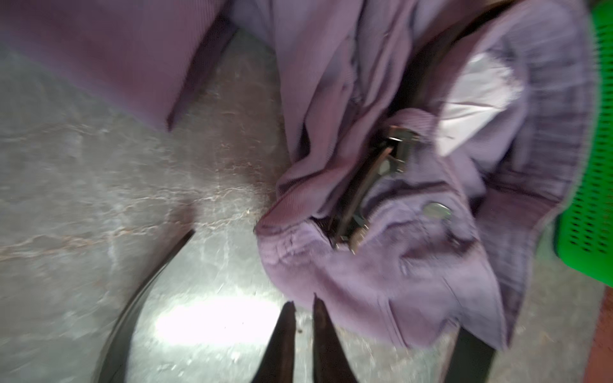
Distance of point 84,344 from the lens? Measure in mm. ~138 millimetres
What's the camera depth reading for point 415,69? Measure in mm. ~145 millimetres
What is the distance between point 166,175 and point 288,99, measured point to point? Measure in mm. ~94 millimetres
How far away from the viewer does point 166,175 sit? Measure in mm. ~143 millimetres
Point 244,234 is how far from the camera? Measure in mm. ~163 millimetres
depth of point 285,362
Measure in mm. ~62 millimetres
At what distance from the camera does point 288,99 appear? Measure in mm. ~129 millimetres
